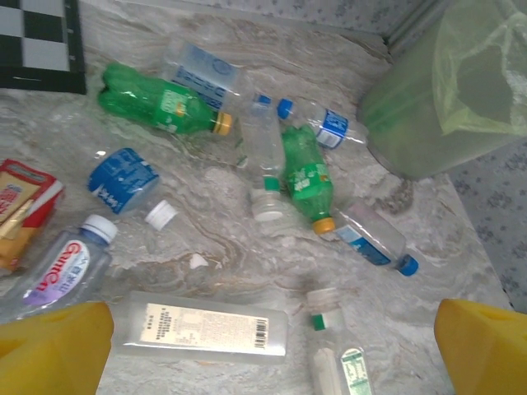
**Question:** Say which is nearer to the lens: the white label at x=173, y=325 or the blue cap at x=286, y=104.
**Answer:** the white label

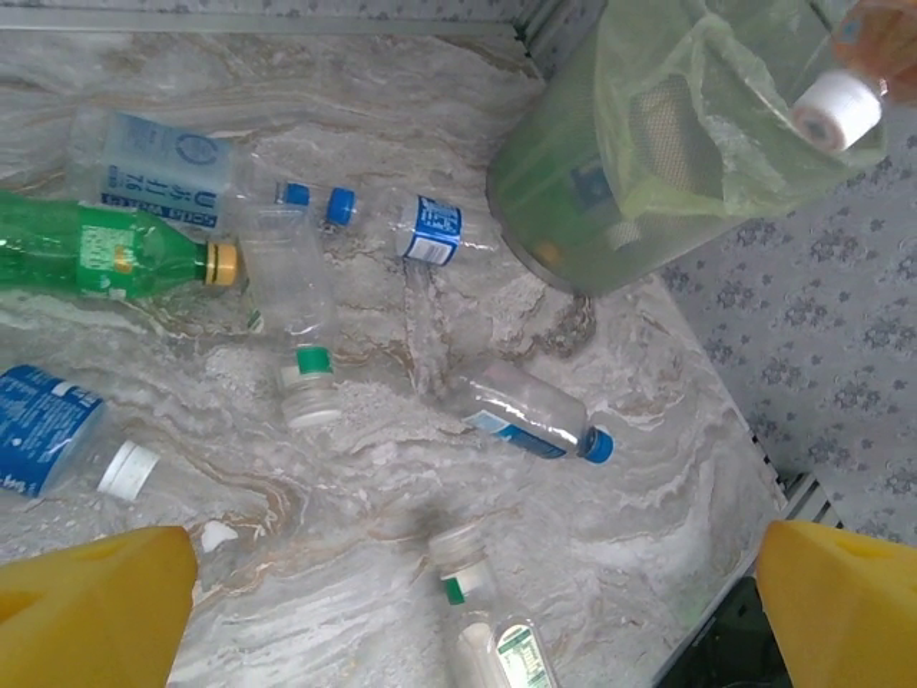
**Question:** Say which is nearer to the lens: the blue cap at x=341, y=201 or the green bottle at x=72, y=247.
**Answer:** the green bottle

